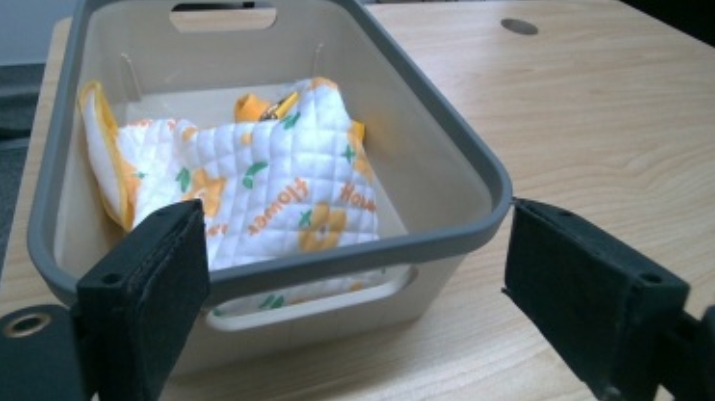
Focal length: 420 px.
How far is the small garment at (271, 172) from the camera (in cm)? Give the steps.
Physical size ≈ 13.2 cm
Opposite edges: (96, 176), (372, 171)
Size in pixels = √((372 - 96)² + (176 - 171)²) = 276 px
Distance = focal length · physical size / size in pixels = 420 · 13.2 / 276 = 20.1 cm
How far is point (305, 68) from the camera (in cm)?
37.5
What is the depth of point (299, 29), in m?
0.352
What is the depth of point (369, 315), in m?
0.201
